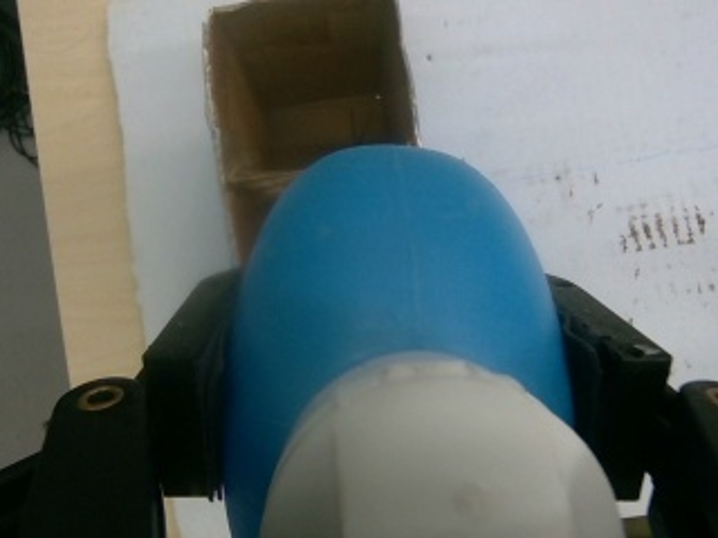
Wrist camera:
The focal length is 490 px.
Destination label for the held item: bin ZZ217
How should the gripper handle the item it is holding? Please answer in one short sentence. It should keep a firm but gentle grip on both sides so that the item neither slips nor is crushed.
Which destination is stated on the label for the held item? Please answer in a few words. Bin ZZ217.
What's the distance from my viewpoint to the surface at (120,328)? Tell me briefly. Maybe 43.4 centimetres.
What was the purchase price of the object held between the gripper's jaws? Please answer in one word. Unknown.
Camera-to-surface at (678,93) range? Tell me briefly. Estimated at 42.2 centimetres.
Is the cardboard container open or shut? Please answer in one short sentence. The cardboard container is open at the top.
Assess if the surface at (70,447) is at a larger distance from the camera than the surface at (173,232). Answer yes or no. no
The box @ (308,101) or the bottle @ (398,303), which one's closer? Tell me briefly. The bottle, it seems.
